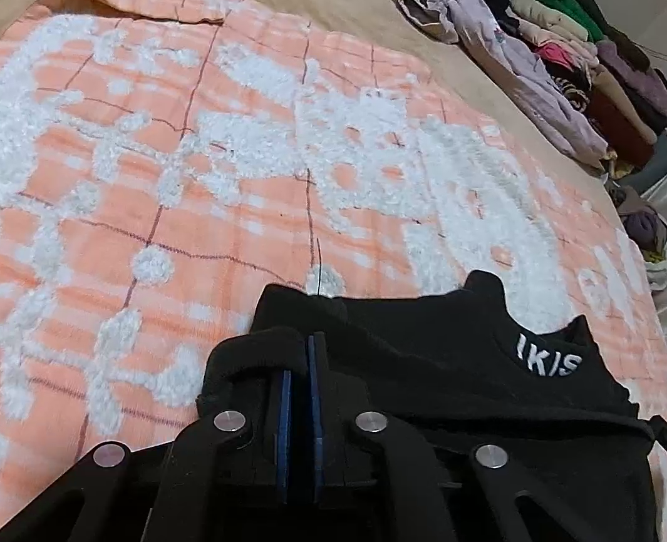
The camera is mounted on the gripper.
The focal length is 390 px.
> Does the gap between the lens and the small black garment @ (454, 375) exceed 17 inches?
nope
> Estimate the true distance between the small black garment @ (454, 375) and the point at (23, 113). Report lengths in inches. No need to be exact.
10 inches
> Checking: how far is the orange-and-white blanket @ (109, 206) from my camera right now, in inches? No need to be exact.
6 inches
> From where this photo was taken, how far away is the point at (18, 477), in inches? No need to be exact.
3 inches
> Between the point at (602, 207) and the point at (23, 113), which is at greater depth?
the point at (602, 207)
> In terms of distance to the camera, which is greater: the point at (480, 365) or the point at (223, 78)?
the point at (223, 78)
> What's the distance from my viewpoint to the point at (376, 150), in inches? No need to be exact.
11 inches
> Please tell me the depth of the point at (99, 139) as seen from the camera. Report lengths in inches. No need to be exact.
6 inches
